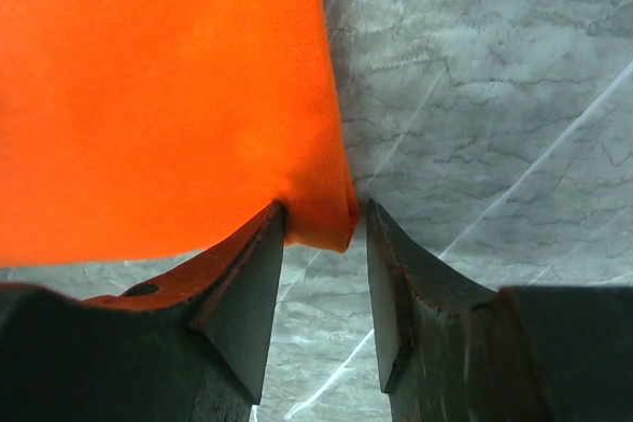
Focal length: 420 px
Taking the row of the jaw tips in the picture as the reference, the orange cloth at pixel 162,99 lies above it.
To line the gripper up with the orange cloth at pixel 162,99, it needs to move 0.048 meters to the left.
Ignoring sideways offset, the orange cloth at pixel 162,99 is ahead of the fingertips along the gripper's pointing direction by 0.013 meters.
